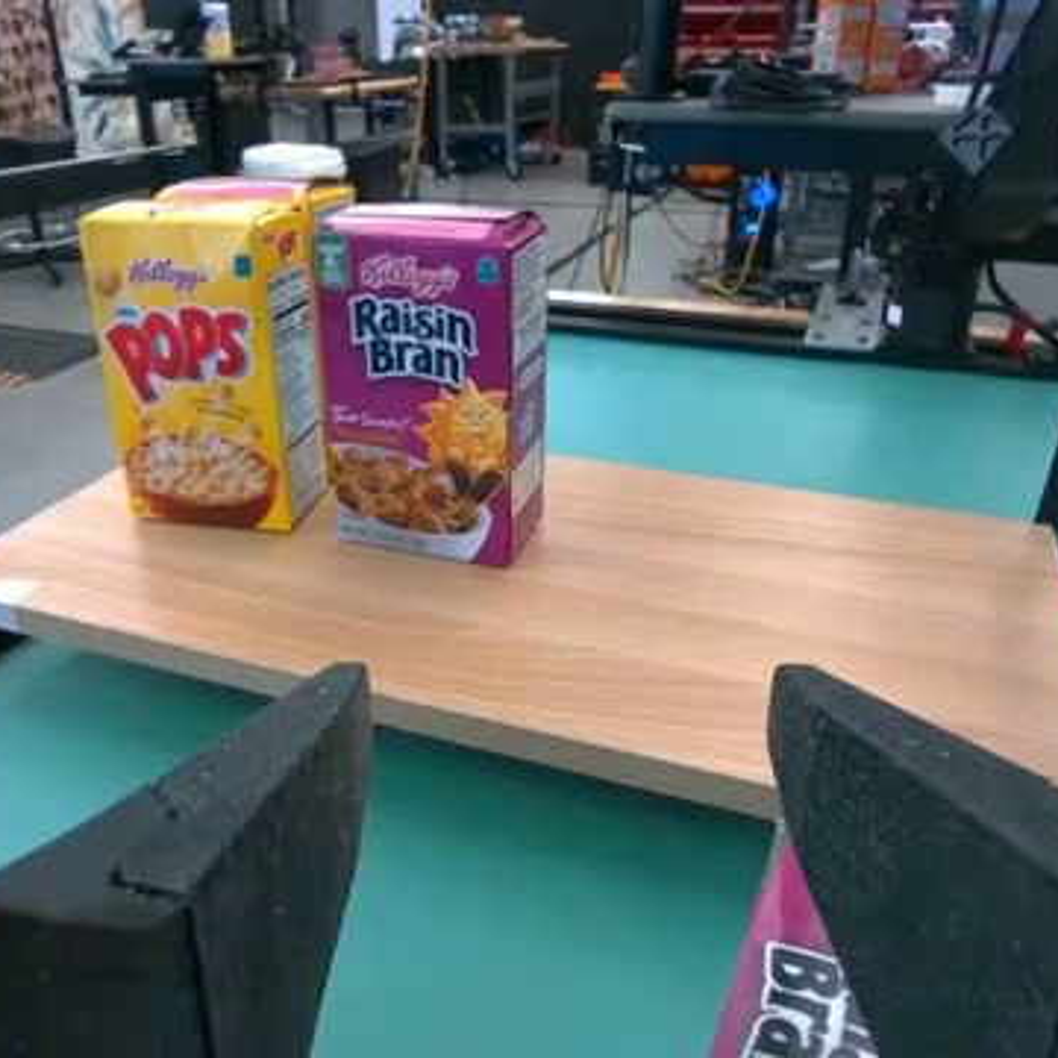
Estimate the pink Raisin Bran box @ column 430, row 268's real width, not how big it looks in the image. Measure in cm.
~7.9cm
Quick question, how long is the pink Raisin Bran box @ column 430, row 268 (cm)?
~12.5cm
